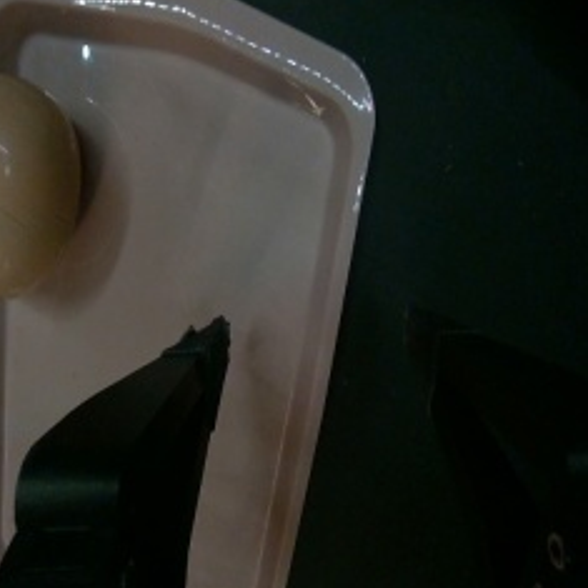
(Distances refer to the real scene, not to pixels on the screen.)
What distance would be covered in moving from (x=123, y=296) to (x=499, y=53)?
0.171 metres

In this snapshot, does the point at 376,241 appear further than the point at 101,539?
Yes

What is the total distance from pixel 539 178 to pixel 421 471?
110mm

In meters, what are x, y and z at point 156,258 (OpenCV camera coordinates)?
(-0.057, -0.011, 0.162)

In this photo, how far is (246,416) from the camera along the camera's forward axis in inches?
6.91

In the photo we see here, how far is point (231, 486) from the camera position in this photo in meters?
0.181

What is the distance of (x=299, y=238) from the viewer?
163 millimetres

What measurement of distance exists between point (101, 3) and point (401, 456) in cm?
18.7

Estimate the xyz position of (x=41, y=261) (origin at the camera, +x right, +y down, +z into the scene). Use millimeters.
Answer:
(-85, -8, 131)

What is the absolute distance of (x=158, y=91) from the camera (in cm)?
15.2

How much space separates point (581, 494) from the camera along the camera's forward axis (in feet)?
0.232

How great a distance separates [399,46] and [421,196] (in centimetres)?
4.6

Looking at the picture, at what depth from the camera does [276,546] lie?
0.189 metres

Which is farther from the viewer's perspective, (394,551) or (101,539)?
(394,551)

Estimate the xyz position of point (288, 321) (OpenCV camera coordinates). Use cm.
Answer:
(-0.2, 0.9, 16.9)

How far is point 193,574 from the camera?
0.189m

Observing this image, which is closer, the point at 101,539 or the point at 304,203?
the point at 101,539

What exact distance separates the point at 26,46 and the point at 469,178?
0.179 meters

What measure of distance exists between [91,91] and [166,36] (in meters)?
0.034

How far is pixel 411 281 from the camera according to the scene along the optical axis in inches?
6.67

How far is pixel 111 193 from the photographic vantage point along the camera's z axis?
0.517ft
